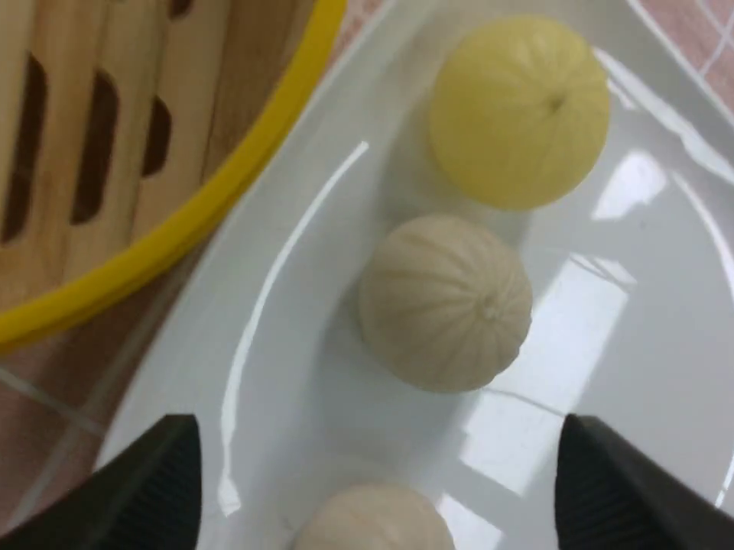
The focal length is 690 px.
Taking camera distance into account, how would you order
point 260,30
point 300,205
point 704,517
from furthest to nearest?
point 300,205 → point 260,30 → point 704,517

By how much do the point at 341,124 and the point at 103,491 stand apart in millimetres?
130

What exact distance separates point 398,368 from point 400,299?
0.022m

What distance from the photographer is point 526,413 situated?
9.20 inches

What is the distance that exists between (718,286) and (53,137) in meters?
0.231

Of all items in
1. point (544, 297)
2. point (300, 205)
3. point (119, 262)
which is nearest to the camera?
point (119, 262)

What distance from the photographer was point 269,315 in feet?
0.645

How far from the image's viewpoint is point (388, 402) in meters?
0.215

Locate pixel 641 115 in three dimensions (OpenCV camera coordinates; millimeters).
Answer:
(96, -56, 244)

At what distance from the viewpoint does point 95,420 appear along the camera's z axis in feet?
0.613

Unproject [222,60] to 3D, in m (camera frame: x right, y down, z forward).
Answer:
(-0.035, -0.052, 0.168)

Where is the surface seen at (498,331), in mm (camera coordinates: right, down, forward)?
(35, 15, 184)

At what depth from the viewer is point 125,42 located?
0.159 m

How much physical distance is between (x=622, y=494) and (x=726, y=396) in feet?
0.669

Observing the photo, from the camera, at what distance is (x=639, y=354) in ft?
0.819

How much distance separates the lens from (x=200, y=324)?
0.184 m

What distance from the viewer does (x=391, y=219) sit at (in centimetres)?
21.1

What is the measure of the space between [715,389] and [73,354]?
225mm

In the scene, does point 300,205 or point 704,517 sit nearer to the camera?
point 704,517

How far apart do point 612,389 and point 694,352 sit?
0.126ft

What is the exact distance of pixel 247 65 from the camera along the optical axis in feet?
0.557

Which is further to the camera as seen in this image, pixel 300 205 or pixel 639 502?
pixel 300 205

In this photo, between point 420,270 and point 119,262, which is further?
point 420,270
